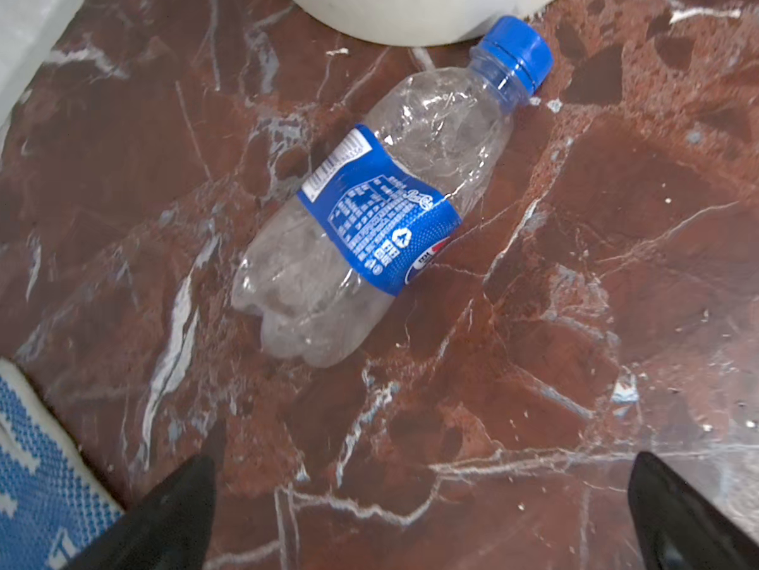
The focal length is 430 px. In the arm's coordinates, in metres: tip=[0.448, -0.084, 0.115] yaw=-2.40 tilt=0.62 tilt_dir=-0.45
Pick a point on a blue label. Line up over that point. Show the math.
Blue label: pixel (388, 219)
Spot straight below the gripper: (478, 379)
Offset right in the picture ≈ -0.024 m
Offset up in the picture ≈ 0.063 m
Picture right, in the arm's axes = (cos(yaw), sin(yaw)) = (cos(-2.40), sin(-2.40)) = (-0.737, -0.675)
Picture up, in the arm's axes = (-sin(yaw), cos(yaw)) = (0.675, -0.737)
Move = offset right × picture right + offset up × picture up = -0.024 × (-0.737, -0.675) + 0.063 × (0.675, -0.737) = (0.060, -0.030) m
Goal = tip + move = (0.448, -0.084) + (0.060, -0.030) = (0.508, -0.114) m
Length of the move = √(0.060² + (-0.030)²) = 0.067 m
Lined up before moving (within 0.02 m)? 0.067 ≥ 0.02, so no
